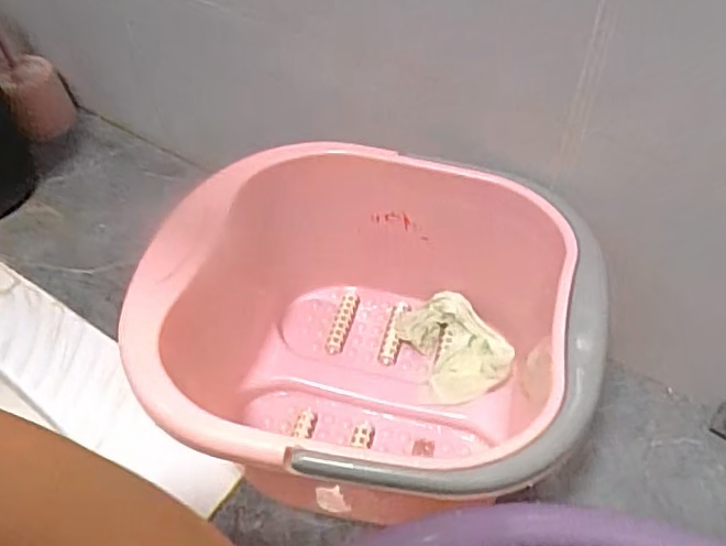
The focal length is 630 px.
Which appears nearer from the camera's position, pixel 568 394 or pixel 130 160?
pixel 568 394

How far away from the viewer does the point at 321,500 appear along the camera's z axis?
597 mm

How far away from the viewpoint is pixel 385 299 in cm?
76.7

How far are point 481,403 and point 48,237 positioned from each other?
674 mm

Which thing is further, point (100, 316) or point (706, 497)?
point (100, 316)

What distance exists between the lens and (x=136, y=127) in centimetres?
115.7

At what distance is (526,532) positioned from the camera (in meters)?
0.403

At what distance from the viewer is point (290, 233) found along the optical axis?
727mm

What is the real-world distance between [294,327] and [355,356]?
0.270ft

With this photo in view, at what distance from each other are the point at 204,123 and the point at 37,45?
29.2 centimetres

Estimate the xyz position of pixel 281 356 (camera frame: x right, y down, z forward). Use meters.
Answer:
(-0.093, 0.094, 0.710)

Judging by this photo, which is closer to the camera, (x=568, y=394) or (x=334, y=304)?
(x=568, y=394)

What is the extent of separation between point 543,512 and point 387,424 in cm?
26.2

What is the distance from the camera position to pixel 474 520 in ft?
1.340

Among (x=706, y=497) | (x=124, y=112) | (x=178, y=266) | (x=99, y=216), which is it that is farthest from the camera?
(x=124, y=112)

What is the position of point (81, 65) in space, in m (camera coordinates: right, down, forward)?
(-0.470, -0.347, 1.047)

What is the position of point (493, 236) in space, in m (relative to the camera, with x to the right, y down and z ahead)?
(0.137, -0.039, 0.657)

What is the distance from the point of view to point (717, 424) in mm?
634

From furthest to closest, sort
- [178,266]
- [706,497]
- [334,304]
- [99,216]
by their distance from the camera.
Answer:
[99,216] → [334,304] → [706,497] → [178,266]

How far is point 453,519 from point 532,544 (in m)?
0.052

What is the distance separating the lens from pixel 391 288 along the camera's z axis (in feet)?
2.478

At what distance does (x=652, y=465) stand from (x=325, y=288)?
40.5 cm

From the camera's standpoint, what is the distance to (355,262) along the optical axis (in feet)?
2.434
